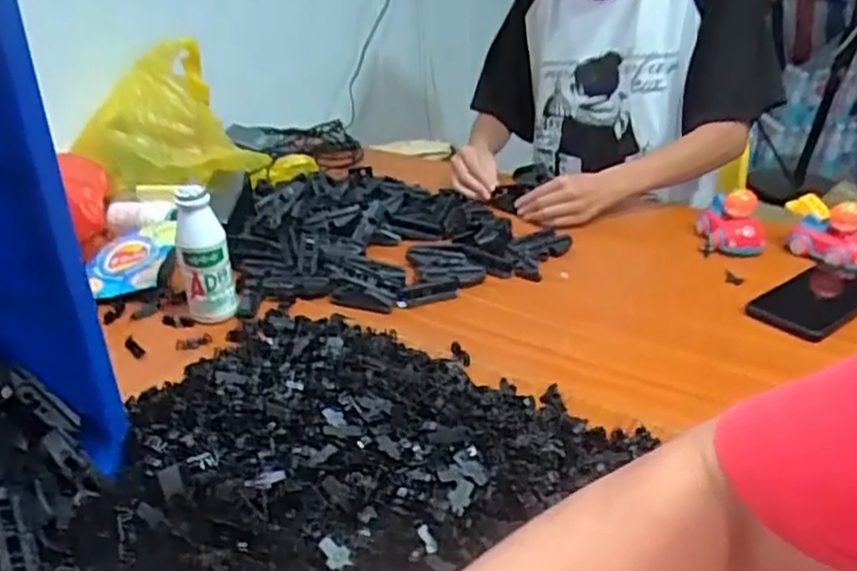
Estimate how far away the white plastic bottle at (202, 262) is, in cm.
71.1
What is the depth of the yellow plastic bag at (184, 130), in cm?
99.1
